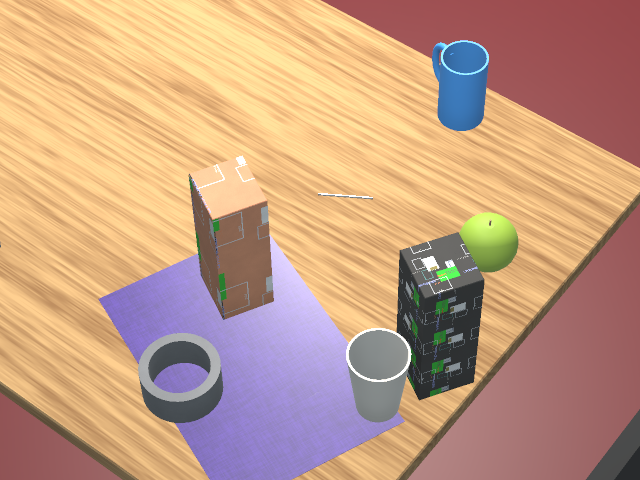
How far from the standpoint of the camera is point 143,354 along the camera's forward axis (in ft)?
6.508

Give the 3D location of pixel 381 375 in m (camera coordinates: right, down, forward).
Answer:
(0.075, 0.166, 1.988)

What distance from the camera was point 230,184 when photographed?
6.382 ft

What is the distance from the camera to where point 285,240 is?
7.060 feet

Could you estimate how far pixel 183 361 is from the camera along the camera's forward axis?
6.661 ft

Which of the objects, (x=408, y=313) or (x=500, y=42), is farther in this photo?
(x=500, y=42)

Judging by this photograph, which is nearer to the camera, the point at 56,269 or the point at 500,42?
the point at 56,269

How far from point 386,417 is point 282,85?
58.1cm

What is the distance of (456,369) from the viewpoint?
1969 mm

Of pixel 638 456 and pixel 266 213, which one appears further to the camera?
pixel 266 213

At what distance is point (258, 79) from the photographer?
2.335 metres

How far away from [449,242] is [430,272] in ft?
0.161

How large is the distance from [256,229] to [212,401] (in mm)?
216

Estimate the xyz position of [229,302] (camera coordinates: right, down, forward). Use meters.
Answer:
(-0.114, 0.079, 2.049)

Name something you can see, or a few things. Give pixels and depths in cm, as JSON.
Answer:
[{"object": "box", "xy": [232, 236], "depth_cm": 195.2}]

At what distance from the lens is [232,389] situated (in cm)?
200.7

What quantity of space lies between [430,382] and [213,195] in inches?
13.64

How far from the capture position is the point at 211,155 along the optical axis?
2.247 m
